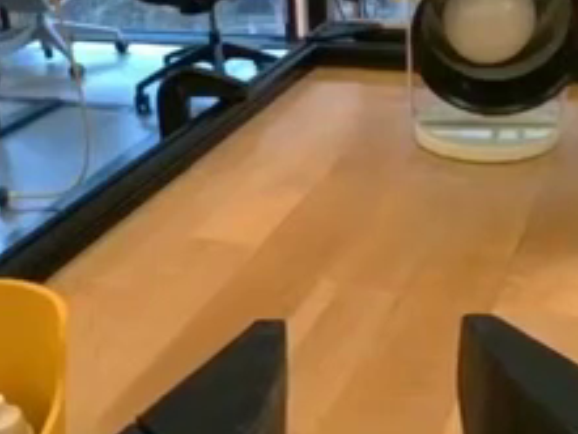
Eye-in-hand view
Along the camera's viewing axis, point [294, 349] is 15.8 in out.
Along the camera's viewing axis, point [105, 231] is 20.6 in out.
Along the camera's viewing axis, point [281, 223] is 20.6 in out.
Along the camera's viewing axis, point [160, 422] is 2.9 in out.
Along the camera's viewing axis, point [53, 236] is 19.2 in out.
